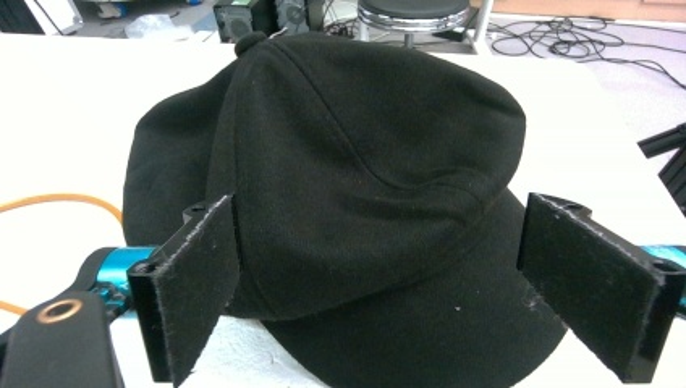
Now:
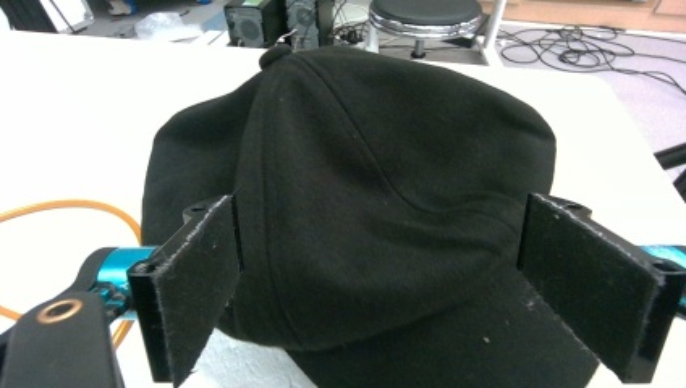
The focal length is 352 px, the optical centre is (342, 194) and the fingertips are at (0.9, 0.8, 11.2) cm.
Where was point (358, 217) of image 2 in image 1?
[330, 194]
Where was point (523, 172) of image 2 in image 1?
[491, 147]
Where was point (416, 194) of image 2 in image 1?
[389, 172]
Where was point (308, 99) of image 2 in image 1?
[280, 82]
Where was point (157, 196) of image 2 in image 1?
[137, 182]
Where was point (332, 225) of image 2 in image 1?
[304, 201]
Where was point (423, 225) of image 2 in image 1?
[393, 199]
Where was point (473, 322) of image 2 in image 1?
[443, 291]
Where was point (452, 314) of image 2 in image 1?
[424, 285]
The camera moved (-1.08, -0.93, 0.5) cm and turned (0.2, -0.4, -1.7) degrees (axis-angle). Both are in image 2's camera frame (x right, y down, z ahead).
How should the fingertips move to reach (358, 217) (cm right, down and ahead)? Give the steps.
Match in image 1: (330, 194)
Lens distortion: small
Corrected for the turn = (330, 194) rotated by (-0.2, 0.4, 1.7) degrees = (332, 195)
Parallax in x = 332 - 358 = -26 px
Pixels from centre = 332 - 342 = -10 px
Depth = (focal length · move right - pixels from centre · move ahead) / parallax = (352 · (-1.08) - (-10) · 0.5) / (-26) = (-380.16 - (-5)) / (-26) = -375.16 / (-26) = 14.4 cm
Right of the camera = (x - centre x) · depth / focal length = (358 - 342) · 14.4 / 352 = 0.7 cm
Down from the camera = (y - centre y) · depth / focal length = (217 - 194) · 14.4 / 352 = 0.9 cm
From the fingertips = (right, down, depth) - fingertips = (0.7, 0.9, 14.4) - (0.9, 0.8, 11.2) = (-0.2, 0.1, 3.2) cm
Is that point where the fingertips would close? no
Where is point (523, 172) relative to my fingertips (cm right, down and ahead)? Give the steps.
Match in image 1: (491, 147)
Lens distortion: small
Corrected for the turn = (491, 147) rotated by (-0.2, 0.4, 1.7) degrees = (495, 153)
Parallax in x = 495 - 523 = -28 px
Pixels from centre = 495 - 342 = 153 px
Depth = (focal length · move right - pixels from centre · move ahead) / parallax = (352 · (-1.08) - 153 · 0.5) / (-28) = (-380.16 - 76.5) / (-28) = -456.66 / (-28) = 16.3 cm
Right of the camera = (x - centre x) · depth / focal length = (523 - 342) · 16.3 / 352 = 8.4 cm
Down from the camera = (y - centre y) · depth / focal length = (172 - 194) · 16.3 / 352 = -1.0 cm
From the fingertips = (right, down, depth) - fingertips = (8.4, -1.0, 16.3) - (0.9, 0.8, 11.2) = (7.5, -1.8, 5.1) cm
Is that point where the fingertips would close? no
